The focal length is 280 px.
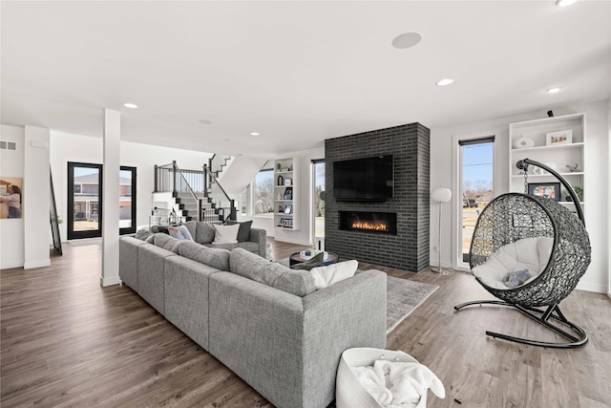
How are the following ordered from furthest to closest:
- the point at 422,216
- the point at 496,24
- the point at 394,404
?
1. the point at 422,216
2. the point at 496,24
3. the point at 394,404

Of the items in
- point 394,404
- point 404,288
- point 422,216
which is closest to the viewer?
point 394,404

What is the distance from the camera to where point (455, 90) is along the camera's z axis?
10.8ft

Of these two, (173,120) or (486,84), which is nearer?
(486,84)

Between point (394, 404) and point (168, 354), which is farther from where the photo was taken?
point (168, 354)

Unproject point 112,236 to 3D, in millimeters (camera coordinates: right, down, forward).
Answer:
(-2746, 461, 3934)

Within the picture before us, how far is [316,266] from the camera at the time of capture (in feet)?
7.98

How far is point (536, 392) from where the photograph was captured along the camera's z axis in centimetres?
184

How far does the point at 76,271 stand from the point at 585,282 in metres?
7.70

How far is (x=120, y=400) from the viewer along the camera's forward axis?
1734 millimetres

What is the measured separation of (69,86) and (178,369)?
10.7 feet

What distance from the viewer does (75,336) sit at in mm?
2520

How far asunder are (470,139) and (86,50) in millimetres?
5197

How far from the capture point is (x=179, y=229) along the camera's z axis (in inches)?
176

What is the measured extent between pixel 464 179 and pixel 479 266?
2204mm

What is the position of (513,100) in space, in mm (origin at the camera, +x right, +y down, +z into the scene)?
(2713, -1347, 3617)

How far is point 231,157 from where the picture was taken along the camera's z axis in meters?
8.93

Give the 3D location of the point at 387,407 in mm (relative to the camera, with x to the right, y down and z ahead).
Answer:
(420, 1047, 1426)

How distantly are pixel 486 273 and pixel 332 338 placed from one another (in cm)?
228

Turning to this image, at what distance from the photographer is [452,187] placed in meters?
4.82

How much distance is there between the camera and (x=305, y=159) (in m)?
7.43

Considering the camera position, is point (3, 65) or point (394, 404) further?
point (3, 65)

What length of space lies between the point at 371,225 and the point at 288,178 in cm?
313
